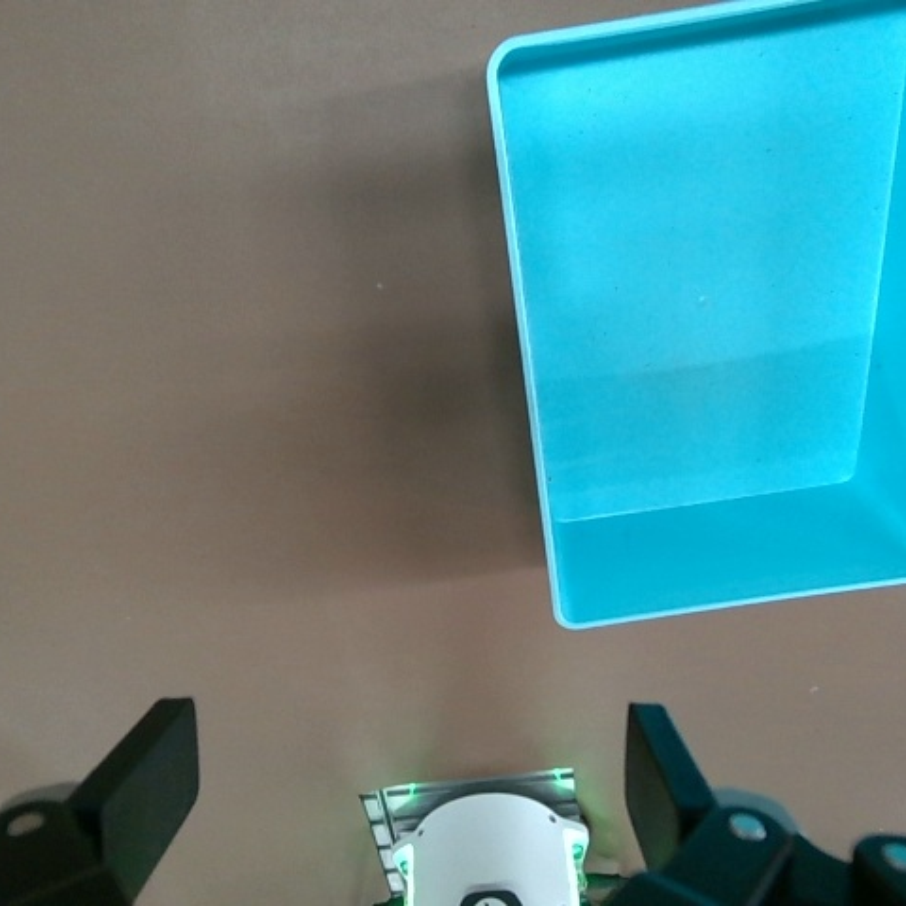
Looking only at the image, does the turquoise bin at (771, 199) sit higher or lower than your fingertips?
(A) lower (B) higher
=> (B)
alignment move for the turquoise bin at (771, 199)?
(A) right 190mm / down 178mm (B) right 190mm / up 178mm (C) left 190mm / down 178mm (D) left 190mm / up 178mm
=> (B)
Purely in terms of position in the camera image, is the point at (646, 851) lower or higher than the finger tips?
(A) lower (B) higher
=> (A)
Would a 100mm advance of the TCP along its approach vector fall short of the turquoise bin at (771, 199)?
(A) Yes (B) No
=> (A)
